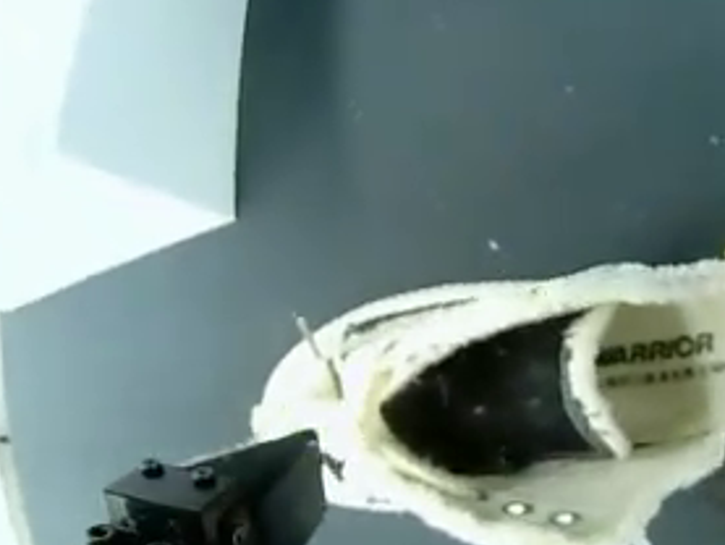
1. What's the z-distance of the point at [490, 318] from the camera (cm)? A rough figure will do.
Approximately 16 cm.
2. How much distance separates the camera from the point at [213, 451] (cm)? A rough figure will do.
That's 34 cm.
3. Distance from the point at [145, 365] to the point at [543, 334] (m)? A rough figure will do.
Estimated: 0.30 m.
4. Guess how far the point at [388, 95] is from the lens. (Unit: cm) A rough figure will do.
The camera is 31 cm from the point at [388, 95].
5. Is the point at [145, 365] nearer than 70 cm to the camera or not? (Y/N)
Y
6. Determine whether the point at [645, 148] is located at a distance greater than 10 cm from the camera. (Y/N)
Y
